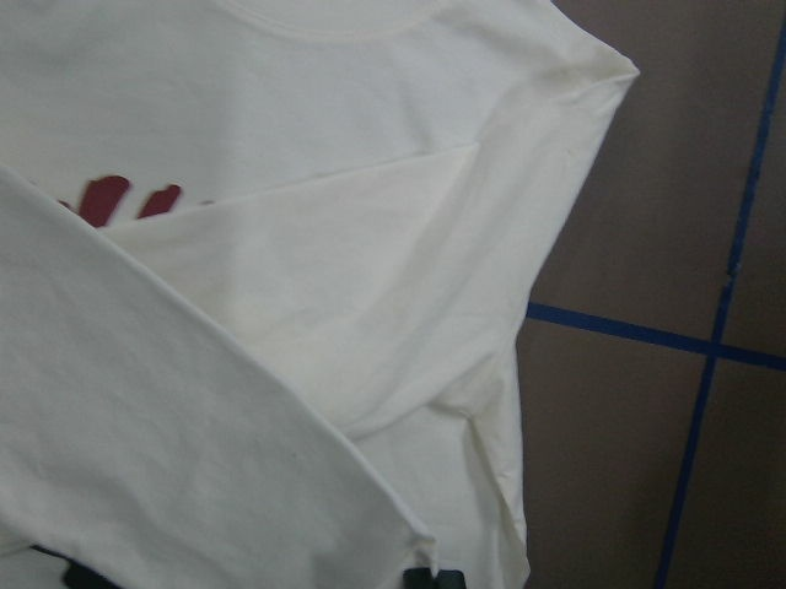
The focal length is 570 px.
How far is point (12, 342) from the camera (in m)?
0.209
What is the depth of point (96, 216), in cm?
26.8
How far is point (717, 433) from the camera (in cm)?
41.0
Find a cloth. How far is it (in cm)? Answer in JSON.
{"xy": [364, 174], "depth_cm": 30.9}
